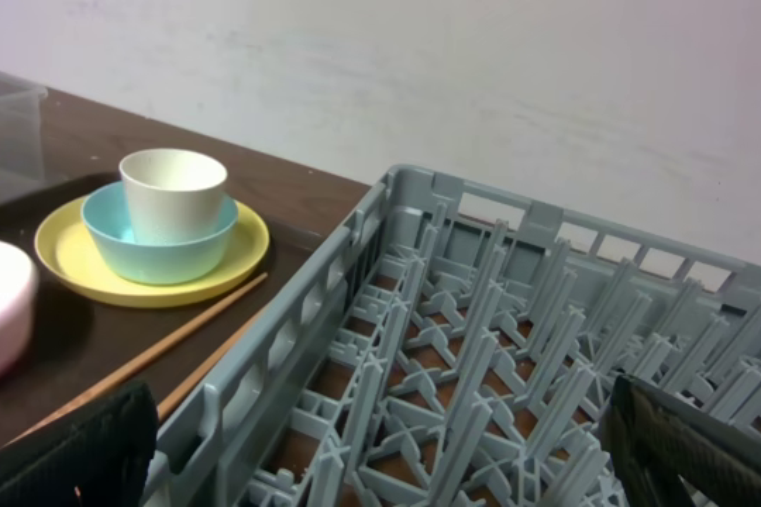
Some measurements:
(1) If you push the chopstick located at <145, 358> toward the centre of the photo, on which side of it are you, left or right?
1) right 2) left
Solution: 2) left
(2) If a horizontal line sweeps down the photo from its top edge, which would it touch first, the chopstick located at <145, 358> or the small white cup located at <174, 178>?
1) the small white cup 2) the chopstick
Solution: 1) the small white cup
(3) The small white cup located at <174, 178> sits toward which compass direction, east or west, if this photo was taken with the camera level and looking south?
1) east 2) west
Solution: 1) east
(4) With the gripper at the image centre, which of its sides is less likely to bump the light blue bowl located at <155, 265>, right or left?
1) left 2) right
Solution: 2) right
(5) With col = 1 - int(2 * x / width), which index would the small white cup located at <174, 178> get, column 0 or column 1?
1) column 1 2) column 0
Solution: 1) column 1
